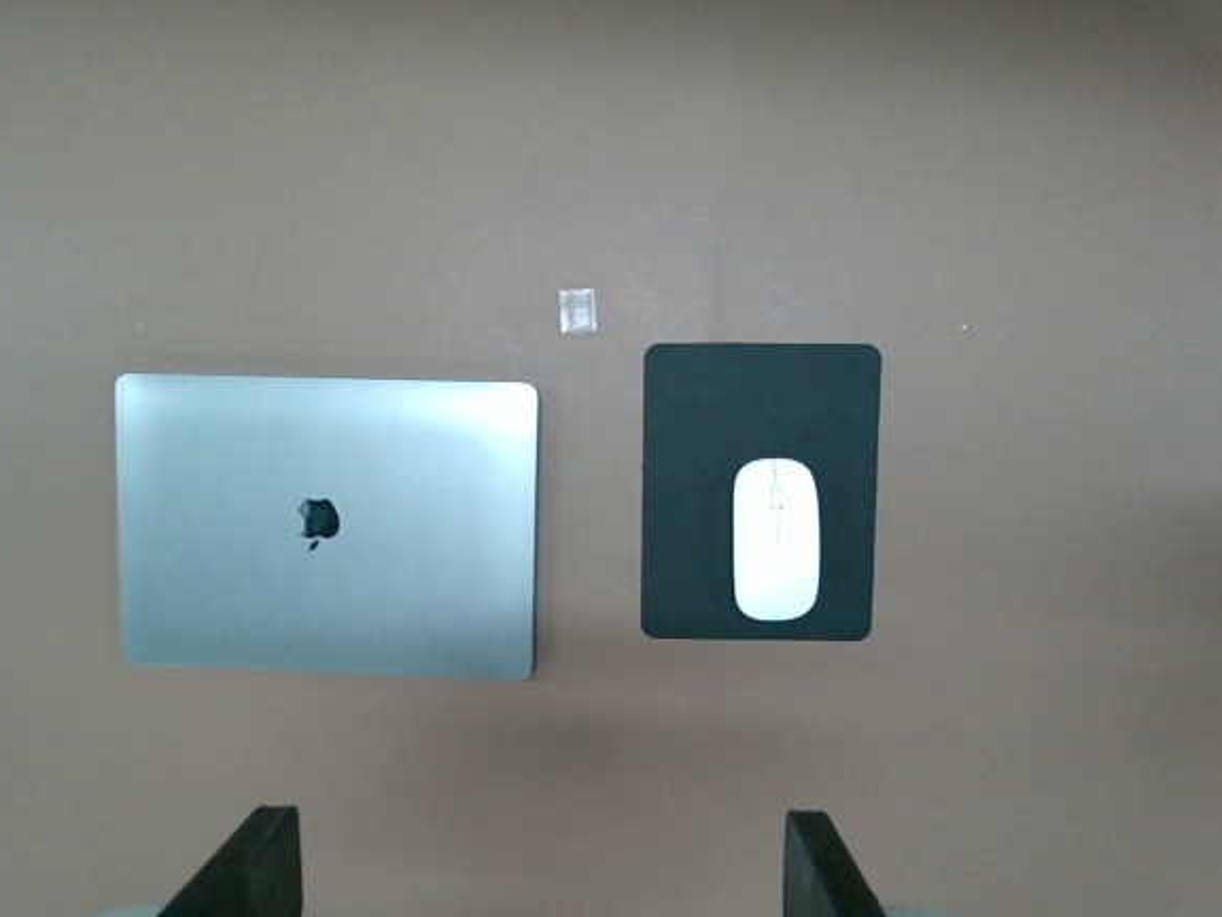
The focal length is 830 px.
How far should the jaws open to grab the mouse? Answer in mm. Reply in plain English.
I'd put it at 58 mm.
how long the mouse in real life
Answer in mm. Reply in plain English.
Roughly 112 mm.
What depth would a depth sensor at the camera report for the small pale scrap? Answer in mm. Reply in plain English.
Around 563 mm.
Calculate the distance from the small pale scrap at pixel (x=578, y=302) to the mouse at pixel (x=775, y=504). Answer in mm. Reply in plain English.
My estimate is 193 mm.
